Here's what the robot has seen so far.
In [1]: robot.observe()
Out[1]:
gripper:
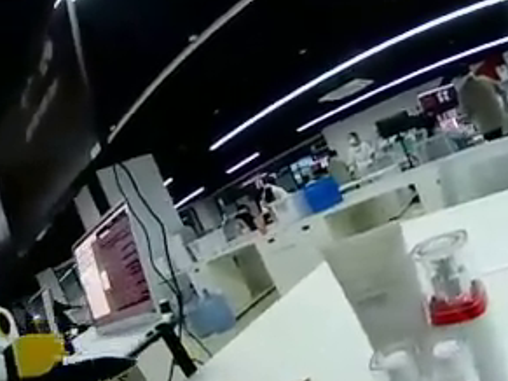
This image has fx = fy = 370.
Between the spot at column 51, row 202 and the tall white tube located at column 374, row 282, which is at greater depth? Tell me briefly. the spot at column 51, row 202
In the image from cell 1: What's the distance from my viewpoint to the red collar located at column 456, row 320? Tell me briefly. 0.19 m.
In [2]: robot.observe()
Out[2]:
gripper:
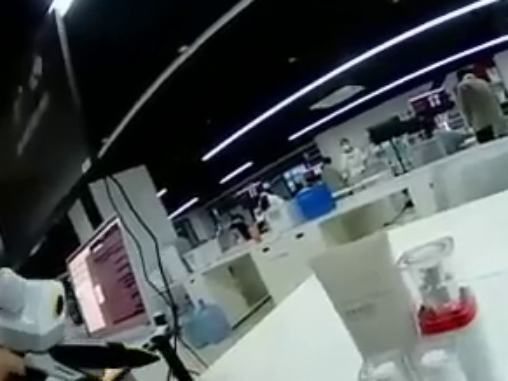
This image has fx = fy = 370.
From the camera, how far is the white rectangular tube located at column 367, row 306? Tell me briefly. That's 0.22 m.
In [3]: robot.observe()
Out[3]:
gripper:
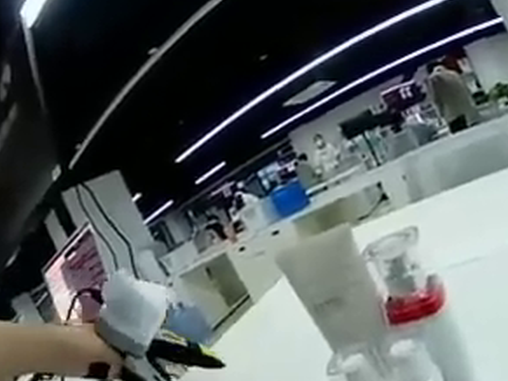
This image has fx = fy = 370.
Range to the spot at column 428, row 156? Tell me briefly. I'd estimate 1.21 m.
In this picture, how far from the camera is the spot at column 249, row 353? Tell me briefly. About 0.62 m.
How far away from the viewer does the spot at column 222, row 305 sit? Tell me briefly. Maybe 3.99 m.
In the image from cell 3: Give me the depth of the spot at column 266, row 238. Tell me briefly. The spot at column 266, row 238 sits about 3.00 m away.
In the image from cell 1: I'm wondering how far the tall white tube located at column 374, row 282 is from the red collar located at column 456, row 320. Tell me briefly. Around 0.06 m, point to point.
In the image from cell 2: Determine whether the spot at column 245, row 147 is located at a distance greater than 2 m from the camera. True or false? True.
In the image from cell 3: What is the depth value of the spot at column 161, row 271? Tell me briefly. I'd say 4.03 m.
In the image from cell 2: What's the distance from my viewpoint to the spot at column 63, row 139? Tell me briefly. Somewhere near 0.57 m.
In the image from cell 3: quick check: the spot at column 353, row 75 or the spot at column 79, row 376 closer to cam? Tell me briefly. Should be the spot at column 79, row 376.
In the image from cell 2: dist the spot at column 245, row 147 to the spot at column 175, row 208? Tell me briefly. Straight line: 1.41 m.
